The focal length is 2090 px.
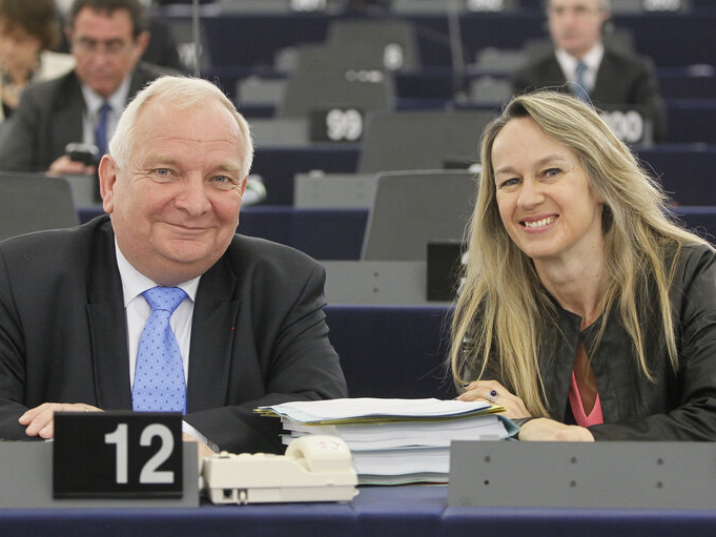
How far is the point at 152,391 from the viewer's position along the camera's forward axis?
353 cm

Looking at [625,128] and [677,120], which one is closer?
[625,128]

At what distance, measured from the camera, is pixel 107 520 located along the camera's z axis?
2510mm

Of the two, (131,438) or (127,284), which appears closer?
(131,438)

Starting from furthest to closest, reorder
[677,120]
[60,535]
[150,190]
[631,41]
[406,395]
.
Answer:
[631,41]
[677,120]
[406,395]
[150,190]
[60,535]

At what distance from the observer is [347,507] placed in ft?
8.46

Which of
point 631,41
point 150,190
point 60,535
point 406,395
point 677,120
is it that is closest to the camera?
point 60,535

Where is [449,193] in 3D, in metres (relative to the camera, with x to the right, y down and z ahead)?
(0.24, -0.20, 5.56)

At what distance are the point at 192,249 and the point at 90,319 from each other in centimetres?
22

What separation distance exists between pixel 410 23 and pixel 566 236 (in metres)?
10.6

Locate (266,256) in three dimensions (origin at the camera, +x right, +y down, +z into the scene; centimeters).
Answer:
(-16, -2, 376)

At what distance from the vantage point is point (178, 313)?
3656mm

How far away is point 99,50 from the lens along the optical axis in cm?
770

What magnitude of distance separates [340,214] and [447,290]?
55.1 inches

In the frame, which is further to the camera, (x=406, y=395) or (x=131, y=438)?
(x=406, y=395)

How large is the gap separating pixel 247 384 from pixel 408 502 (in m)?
1.00

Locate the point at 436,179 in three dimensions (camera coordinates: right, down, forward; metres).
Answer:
(0.21, -0.24, 5.56)

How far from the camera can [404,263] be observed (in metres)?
4.96

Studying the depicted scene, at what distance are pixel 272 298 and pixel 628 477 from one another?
3.98 feet

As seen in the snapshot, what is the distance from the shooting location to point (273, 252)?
12.4 ft

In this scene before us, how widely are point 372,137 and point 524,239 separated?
380cm

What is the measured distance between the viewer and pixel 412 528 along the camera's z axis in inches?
98.7

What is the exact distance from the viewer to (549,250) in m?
3.73
